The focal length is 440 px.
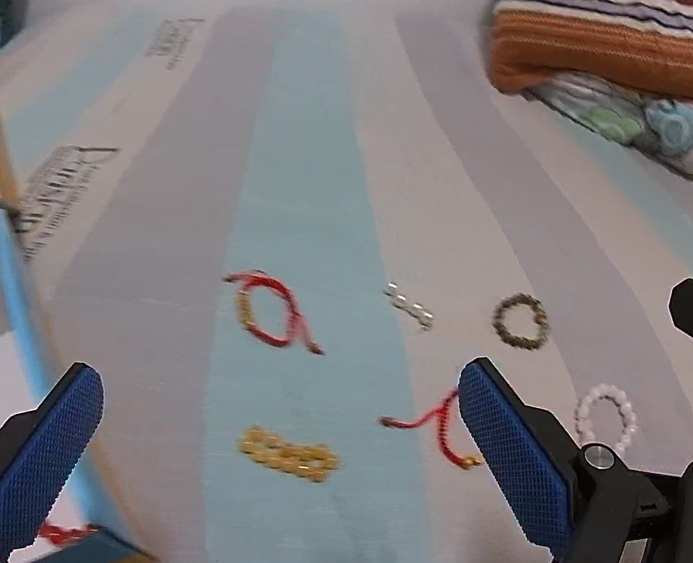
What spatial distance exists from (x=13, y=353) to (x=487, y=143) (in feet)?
2.217

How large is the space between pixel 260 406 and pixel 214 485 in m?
0.065

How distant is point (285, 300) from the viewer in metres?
0.363

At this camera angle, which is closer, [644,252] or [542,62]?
[644,252]

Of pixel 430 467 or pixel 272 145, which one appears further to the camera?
pixel 272 145

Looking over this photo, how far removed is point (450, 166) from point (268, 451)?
0.447m

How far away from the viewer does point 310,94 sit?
0.687m

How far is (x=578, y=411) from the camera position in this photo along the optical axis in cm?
31.8

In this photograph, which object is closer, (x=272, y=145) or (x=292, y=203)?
(x=292, y=203)

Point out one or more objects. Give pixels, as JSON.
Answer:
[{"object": "red bead bracelet", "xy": [63, 533]}, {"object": "yellow bead bracelet", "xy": [288, 452]}]

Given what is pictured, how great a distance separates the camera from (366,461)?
278mm

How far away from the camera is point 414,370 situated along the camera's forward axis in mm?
332

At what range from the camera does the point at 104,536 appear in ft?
0.434

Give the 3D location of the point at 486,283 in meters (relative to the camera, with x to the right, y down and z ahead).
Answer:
(0.135, 0.004, 0.413)

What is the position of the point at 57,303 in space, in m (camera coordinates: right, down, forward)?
(-0.244, 0.023, 0.320)

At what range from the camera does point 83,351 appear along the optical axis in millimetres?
295

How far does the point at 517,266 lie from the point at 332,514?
305 mm

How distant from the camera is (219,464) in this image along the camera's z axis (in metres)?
0.260
